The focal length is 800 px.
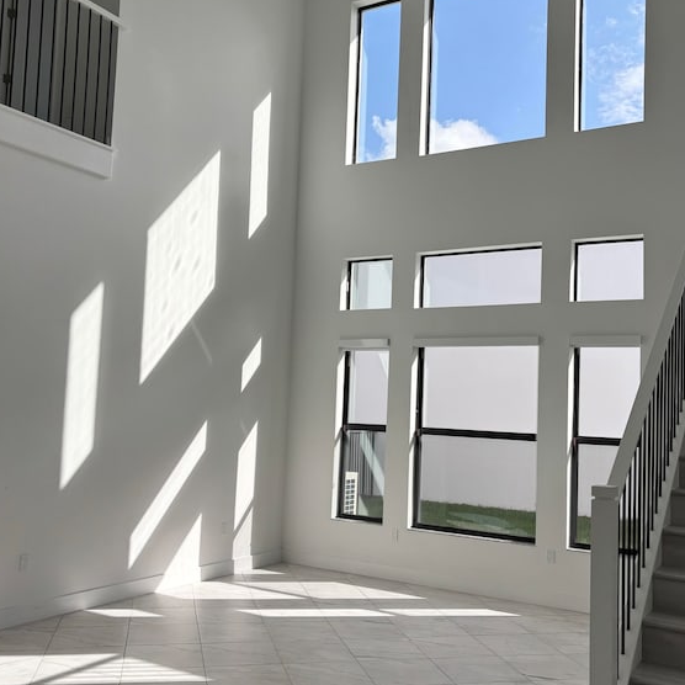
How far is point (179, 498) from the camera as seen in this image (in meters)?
6.79

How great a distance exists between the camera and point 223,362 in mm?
7264

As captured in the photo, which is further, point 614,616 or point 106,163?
point 106,163

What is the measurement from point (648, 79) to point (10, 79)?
5.00m

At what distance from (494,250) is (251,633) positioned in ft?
12.4

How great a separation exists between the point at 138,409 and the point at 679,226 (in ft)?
14.6

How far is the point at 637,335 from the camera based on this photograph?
6.16 meters

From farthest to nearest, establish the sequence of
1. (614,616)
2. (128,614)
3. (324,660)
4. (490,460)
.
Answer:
1. (490,460)
2. (128,614)
3. (324,660)
4. (614,616)

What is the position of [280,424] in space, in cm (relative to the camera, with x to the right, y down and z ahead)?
(-62, 81, 797)

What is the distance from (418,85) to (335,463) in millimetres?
3692

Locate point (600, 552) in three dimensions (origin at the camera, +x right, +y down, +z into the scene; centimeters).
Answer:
(107, 87, 329)

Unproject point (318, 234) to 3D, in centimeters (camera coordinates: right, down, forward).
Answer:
(-24, -108, 802)

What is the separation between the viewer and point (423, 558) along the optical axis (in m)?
7.09

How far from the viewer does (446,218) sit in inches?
284

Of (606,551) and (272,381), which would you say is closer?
(606,551)

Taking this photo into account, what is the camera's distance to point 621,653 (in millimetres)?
3440

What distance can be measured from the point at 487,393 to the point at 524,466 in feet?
2.30

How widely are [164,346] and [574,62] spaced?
13.7 ft

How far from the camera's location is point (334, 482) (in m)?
7.72

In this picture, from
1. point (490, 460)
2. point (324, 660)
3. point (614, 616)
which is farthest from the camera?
point (490, 460)

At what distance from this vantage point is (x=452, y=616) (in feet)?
19.8

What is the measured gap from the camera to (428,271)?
7.42m
